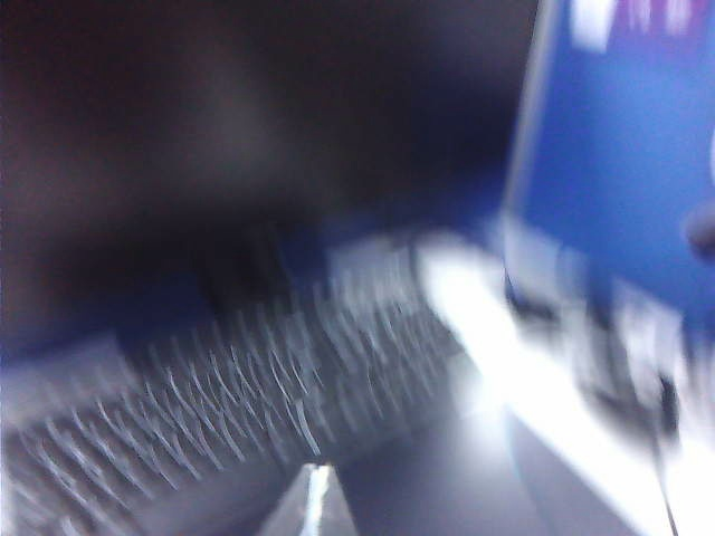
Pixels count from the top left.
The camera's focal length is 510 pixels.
Depth to the point at x=186, y=443, please. In centimetres, please.
Answer:
around 42.0cm
Of the two, the point at x=438, y=432 and the point at x=591, y=314, which one is farther back?
Answer:
the point at x=591, y=314
Find the depth of the matte lid @ x=447, y=479. In centimetres, please.
Answer:
around 40.3cm
What is the depth value of the point at x=392, y=160 (centimetres)?
Answer:
around 48.3cm
Who's farther from the camera here, the point at x=665, y=501 or the point at x=477, y=146?
Answer:
the point at x=477, y=146
What distance separates the point at x=26, y=423 from the camera (centimetres)?
Answer:
around 41.1cm
What is the direct line distance between the matte lid @ x=447, y=479 and the point at x=26, y=423 (centimetres)?
Answer:
around 34.2cm
